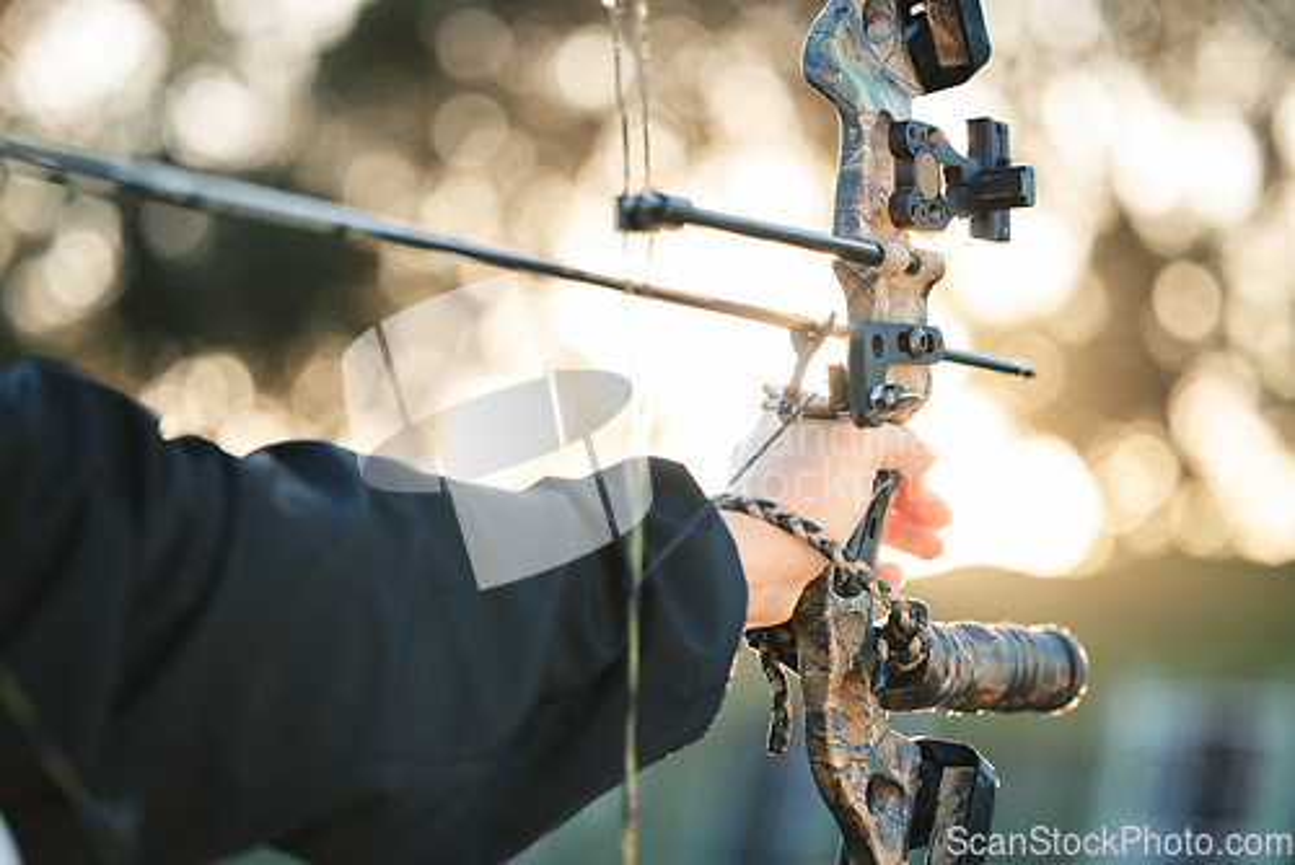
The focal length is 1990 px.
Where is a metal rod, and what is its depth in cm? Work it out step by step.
Position in the image: (752, 229)
Edges: (617, 203), (884, 255)
Apparent size = sqrt((884 - 617)**2 + (255 - 203)**2) = 272 px
True size ~ 12.7 cm
Distance = focal length * true size / apparent size = 1990 * 12.7 / 272 = 92.9 cm
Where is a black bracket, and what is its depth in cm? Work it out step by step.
Position in the image: (957, 179)
Edges: (894, 167), (1032, 195)
Apparent size = sqrt((1032 - 894)**2 + (195 - 167)**2) = 141 px
True size ~ 8.2 cm
Distance = focal length * true size / apparent size = 1990 * 8.2 / 141 = 115.7 cm
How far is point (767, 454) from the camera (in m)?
1.091
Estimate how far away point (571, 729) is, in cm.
92.7
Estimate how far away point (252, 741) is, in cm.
82.1
